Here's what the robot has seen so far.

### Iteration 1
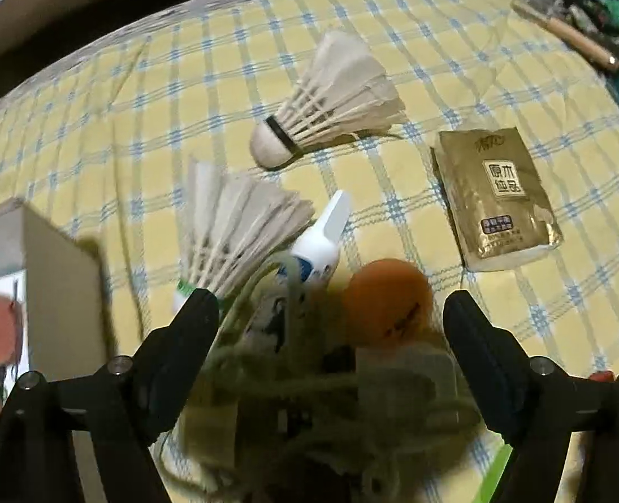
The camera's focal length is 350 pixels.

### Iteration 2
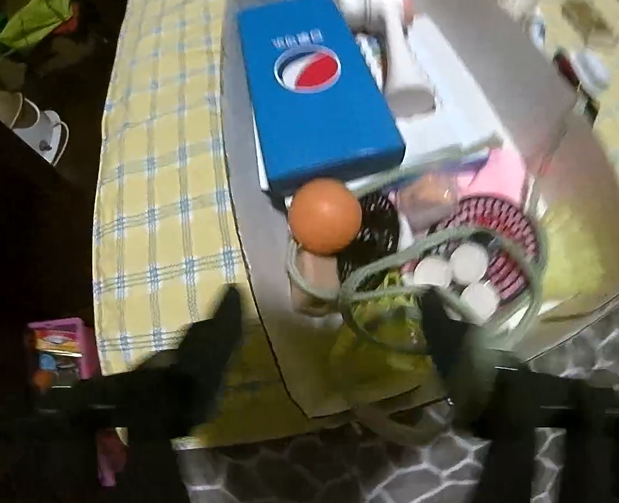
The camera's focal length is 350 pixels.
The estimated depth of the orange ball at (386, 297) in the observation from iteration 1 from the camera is 13.3 centimeters.
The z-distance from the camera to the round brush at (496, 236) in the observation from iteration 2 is 16.4 centimeters.
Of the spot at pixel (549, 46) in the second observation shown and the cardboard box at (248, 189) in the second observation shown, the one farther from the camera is the spot at pixel (549, 46) in the second observation shown.
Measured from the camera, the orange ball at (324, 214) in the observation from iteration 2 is 16.8 centimeters away.
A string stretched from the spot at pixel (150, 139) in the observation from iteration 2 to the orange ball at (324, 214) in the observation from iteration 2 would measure 18.6 centimeters.
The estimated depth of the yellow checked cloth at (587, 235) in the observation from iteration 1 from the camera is 16.2 centimeters.
